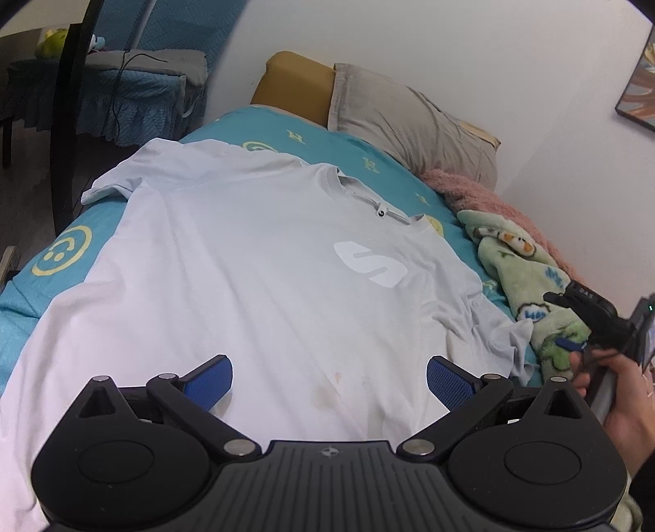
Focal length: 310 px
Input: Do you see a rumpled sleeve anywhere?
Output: Yes
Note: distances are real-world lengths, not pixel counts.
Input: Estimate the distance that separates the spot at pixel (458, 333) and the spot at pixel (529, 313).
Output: Around 30.9 cm.
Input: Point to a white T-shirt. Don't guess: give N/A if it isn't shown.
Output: (254, 265)
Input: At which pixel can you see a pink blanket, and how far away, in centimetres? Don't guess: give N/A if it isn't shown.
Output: (491, 196), 76.4 cm
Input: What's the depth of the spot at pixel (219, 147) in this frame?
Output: The camera is 40.7 cm from the spot at pixel (219, 147).
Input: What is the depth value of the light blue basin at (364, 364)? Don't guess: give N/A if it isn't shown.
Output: N/A
